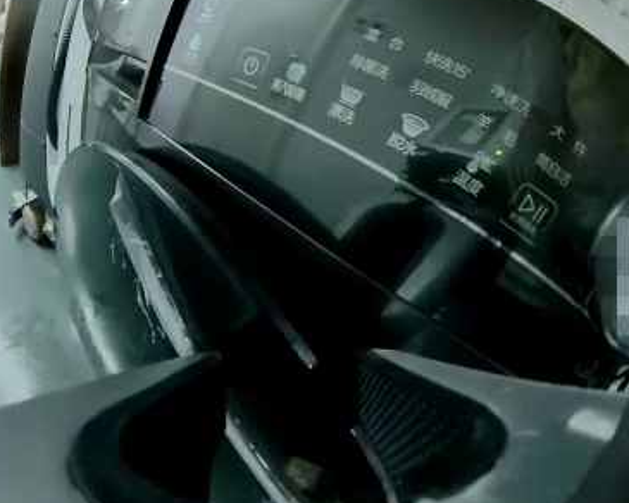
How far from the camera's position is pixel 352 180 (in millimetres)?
103

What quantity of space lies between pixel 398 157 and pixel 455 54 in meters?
0.044

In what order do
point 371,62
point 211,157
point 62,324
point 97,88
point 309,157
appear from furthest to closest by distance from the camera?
1. point 62,324
2. point 97,88
3. point 211,157
4. point 309,157
5. point 371,62

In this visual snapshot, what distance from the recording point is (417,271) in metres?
0.104

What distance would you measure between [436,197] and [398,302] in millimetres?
47

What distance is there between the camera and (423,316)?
4.30 inches

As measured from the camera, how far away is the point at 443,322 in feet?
0.350

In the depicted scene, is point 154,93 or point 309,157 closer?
point 309,157

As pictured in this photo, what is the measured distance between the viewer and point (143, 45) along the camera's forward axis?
128 mm

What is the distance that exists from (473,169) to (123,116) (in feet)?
0.790

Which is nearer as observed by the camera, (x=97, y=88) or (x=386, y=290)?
(x=386, y=290)

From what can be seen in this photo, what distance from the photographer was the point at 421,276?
10.4 cm

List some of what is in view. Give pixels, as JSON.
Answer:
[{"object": "door", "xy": [311, 495]}]

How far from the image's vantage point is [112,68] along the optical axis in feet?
0.520

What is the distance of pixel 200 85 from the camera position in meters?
0.119

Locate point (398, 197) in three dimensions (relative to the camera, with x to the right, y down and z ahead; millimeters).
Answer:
(33, -21, 98)

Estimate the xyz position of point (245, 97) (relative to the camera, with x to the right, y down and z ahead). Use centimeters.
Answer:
(-3.3, -7.5, 11.0)
